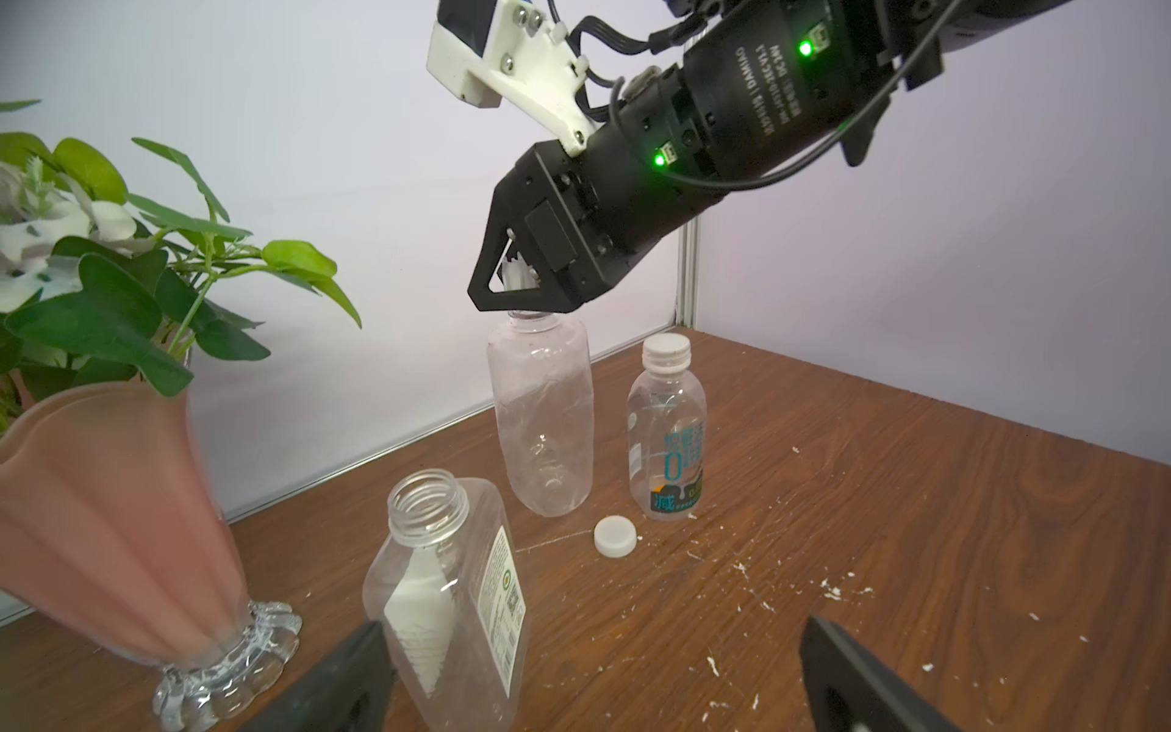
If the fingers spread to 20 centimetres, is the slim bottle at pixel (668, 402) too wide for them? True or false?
false
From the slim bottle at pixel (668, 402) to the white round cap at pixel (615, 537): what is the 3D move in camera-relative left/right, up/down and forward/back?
left: 4.2 centimetres, then down: 11.5 centimetres, then forward: 3.3 centimetres
